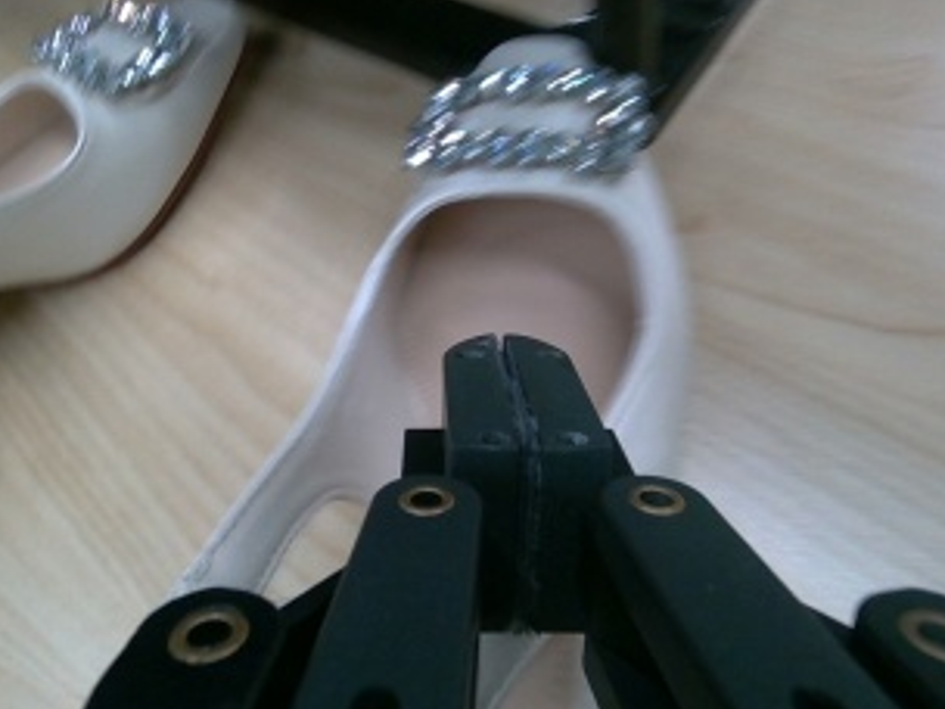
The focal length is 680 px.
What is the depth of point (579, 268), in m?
0.171
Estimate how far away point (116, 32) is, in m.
0.231
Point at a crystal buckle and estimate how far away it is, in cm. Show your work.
Pixel: (147, 23)
Opposite edges: (59, 74), (177, 19)
Apparent span = sqrt((177 - 59)**2 + (74 - 19)**2) = 130 px
Physical span ~ 4.2 cm
Depth = focal length * physical span / apparent span = 680 * 4.2 / 130 = 22.0 cm
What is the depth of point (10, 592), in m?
0.199
